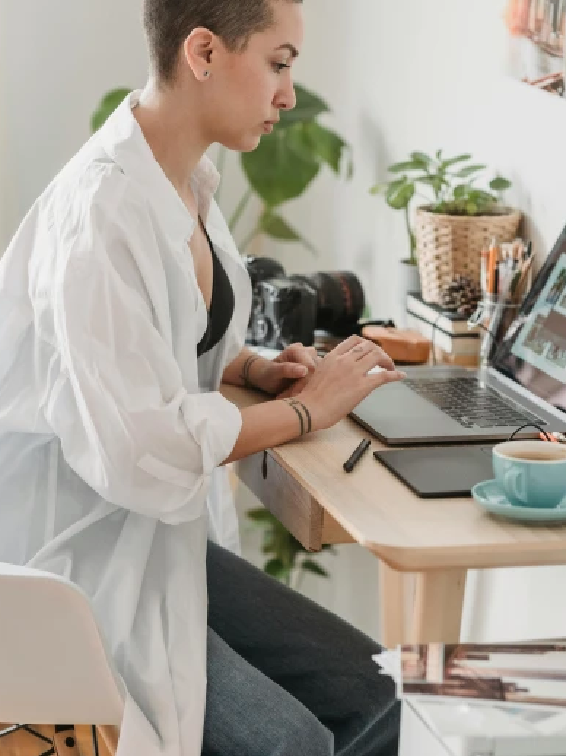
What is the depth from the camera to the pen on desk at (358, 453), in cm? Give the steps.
Edge pixels: (369, 438), (344, 472)
Real size parallel to the image plane ≈ 5.3 cm
Size in pixels = √((369 − 344)² + (472 − 438)²) = 42 px
Focal length ≈ 2620 px
Distance = focal length × real size / size in pixels = 2620 × 5.3 / 42 = 330.6 cm
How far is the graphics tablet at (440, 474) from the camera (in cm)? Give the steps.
Edge pixels: (374, 457), (491, 452)
Real size parallel to the image plane ≈ 14.9 cm
Size in pixels = √((491 − 374)² + (457 − 452)²) = 117 px
Distance = focal length × real size / size in pixels = 2620 × 14.9 / 117 = 333.7 cm
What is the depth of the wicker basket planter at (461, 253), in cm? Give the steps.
Edge pixels: (412, 221), (522, 221)
Real size parallel to the image plane ≈ 16.6 cm
Size in pixels = 522 − 412 = 110 px
Distance = focal length × real size / size in pixels = 2620 × 16.6 / 110 = 395.4 cm
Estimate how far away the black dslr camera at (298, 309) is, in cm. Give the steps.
Edge pixels: (252, 303), (365, 303)
Real size parallel to the image plane ≈ 17.4 cm
Size in pixels = 365 − 252 = 113 px
Distance = focal length × real size / size in pixels = 2620 × 17.4 / 113 = 403.4 cm
